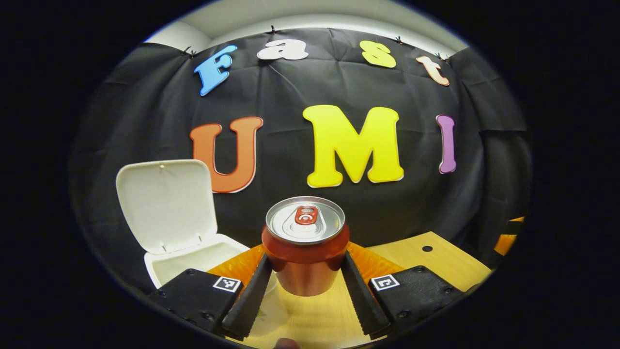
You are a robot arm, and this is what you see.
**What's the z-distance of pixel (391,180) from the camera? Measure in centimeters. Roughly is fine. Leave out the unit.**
49

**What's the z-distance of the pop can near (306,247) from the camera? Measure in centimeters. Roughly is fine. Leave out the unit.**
9

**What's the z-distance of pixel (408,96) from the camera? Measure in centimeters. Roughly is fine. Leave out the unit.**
46

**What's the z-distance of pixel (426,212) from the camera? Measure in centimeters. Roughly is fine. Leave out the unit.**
52

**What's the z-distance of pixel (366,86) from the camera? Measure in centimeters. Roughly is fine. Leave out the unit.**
47

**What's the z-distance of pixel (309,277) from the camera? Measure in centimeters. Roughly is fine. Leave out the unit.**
10

